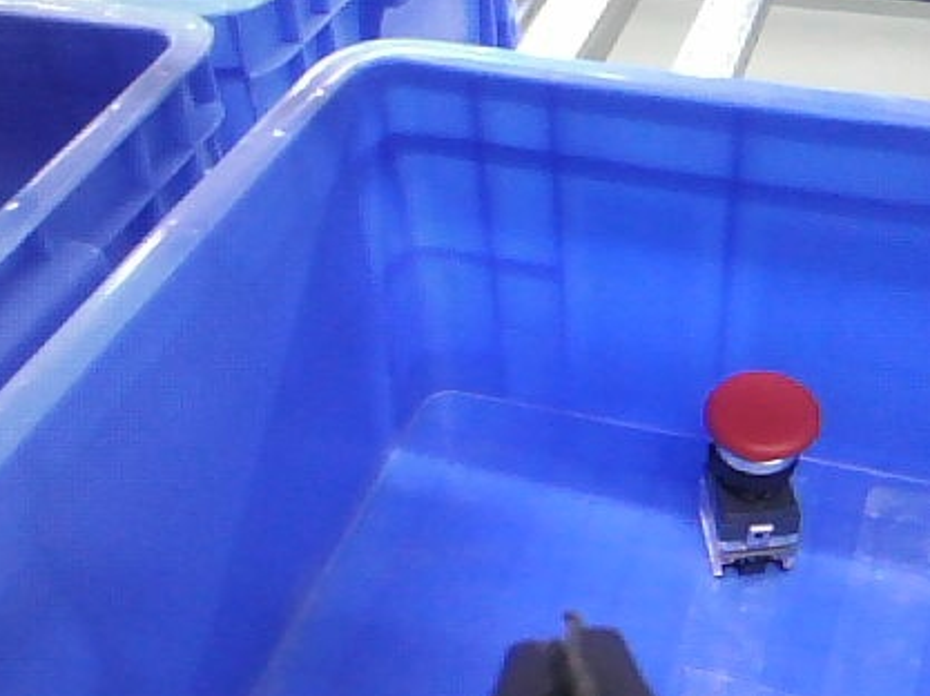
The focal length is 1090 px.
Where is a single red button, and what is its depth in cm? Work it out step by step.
Position in the image: (763, 418)
Edge pixels: (705, 417), (821, 417)
Apparent size = 821 - 705 = 116 px
True size: about 3.7 cm
Depth = focal length * true size / apparent size = 1090 * 3.7 / 116 = 34.8 cm
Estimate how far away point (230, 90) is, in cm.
39.9
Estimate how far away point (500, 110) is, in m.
0.36
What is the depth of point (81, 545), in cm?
26.8
